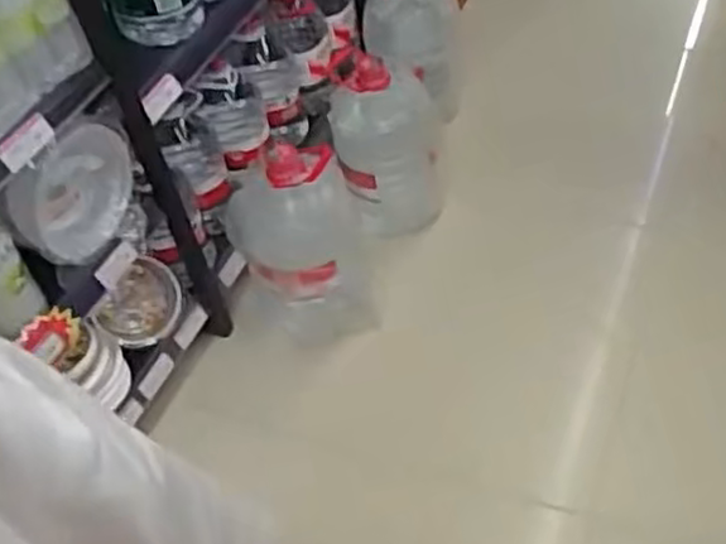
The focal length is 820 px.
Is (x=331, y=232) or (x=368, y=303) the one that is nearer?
(x=331, y=232)

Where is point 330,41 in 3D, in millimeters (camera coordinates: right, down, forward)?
(-75, -610, 2261)

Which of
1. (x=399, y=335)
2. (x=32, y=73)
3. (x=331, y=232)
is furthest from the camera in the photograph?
(x=399, y=335)

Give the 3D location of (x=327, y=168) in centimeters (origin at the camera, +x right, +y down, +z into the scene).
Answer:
(-6.1, -20.0, 165.0)

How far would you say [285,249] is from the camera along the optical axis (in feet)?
5.65

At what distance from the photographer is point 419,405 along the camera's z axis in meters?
1.84

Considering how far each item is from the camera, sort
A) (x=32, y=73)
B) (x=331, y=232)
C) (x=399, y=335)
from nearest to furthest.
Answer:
(x=32, y=73) → (x=331, y=232) → (x=399, y=335)

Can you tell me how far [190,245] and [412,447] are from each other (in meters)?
0.64

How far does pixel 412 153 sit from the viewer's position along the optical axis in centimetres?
188.4

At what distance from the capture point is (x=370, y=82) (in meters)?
1.90

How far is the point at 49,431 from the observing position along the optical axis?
9.45 inches

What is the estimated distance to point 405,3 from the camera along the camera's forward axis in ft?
7.04

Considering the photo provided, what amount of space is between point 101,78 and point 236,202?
41.4 centimetres

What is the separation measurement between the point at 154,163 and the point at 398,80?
2.008ft

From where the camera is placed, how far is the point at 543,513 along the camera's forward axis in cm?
172.2

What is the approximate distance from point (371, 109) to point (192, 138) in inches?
15.88

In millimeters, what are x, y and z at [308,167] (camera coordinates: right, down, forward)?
(-98, -202, 1658)

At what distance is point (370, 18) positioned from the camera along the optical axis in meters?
2.18

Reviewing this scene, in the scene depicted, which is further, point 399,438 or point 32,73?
point 399,438

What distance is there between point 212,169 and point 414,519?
0.92m

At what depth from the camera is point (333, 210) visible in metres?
1.67

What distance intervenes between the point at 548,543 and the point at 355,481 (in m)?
0.44
